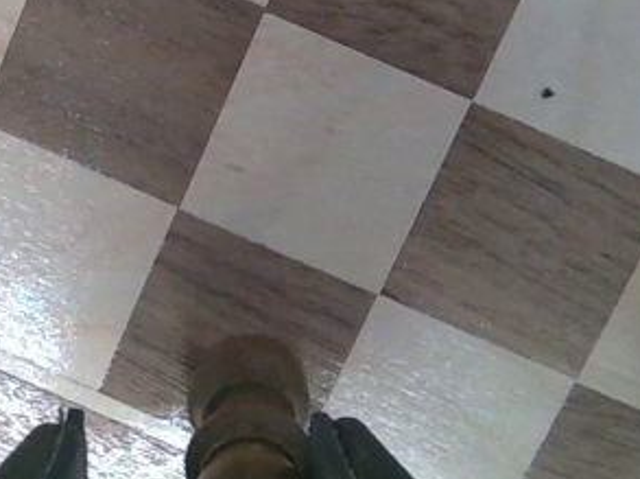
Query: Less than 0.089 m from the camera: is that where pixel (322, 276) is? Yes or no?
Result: no
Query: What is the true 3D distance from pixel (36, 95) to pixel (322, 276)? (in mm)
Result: ~47 mm
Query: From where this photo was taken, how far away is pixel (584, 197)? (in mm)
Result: ~124 mm
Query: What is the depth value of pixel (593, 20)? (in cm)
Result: ~11.9 cm
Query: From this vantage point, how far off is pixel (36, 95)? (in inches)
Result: ~4.4 in
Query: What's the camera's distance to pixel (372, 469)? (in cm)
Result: ~8.0 cm
